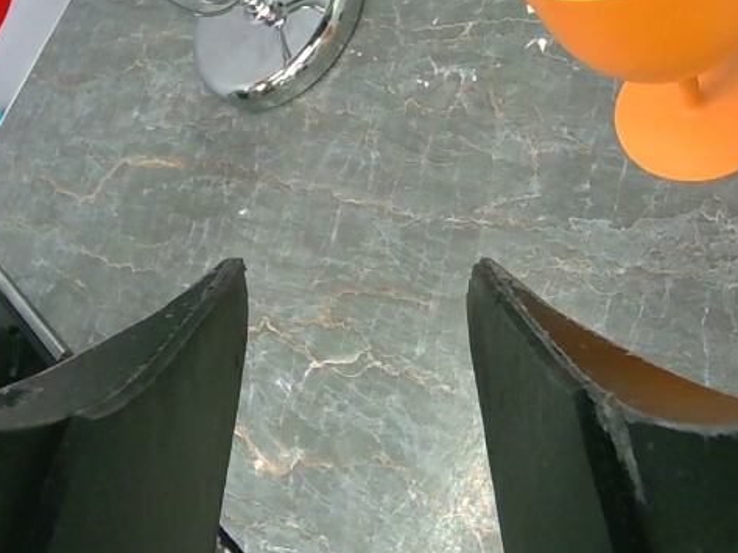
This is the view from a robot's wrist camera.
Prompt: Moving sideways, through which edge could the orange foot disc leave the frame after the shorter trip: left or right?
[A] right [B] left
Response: [A] right

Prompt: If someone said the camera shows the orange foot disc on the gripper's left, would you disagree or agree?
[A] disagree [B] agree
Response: [A] disagree

